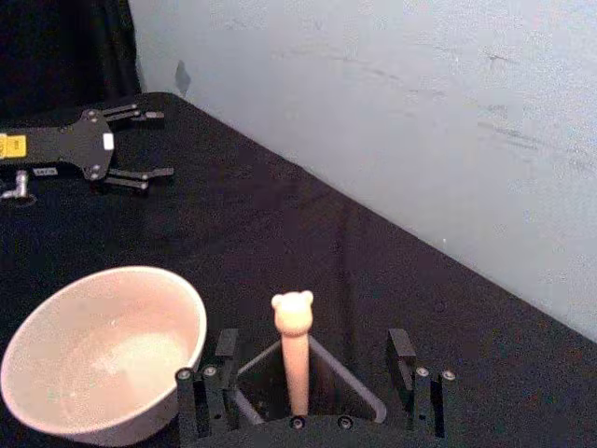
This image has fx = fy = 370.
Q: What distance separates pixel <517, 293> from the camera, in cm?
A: 40.7 centimetres
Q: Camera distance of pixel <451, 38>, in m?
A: 0.352 metres
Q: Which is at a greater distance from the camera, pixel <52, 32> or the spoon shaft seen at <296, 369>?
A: pixel <52, 32>
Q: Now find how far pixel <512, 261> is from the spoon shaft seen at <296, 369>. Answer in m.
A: 0.311 metres
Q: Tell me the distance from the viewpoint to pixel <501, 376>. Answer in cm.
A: 32.4 centimetres
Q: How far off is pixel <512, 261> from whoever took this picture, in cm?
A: 39.7 centimetres
